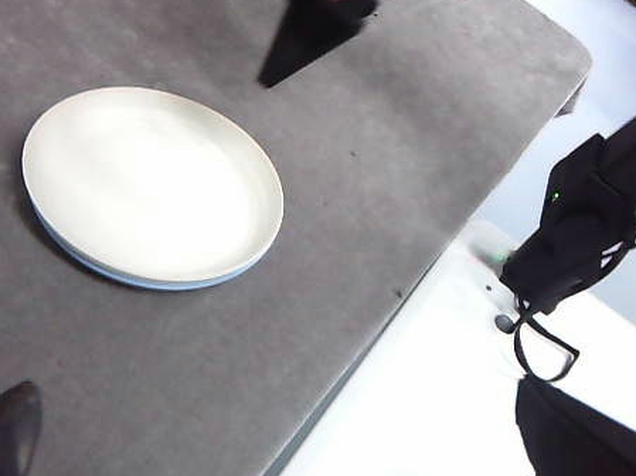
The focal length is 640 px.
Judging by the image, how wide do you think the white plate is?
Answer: 21 cm
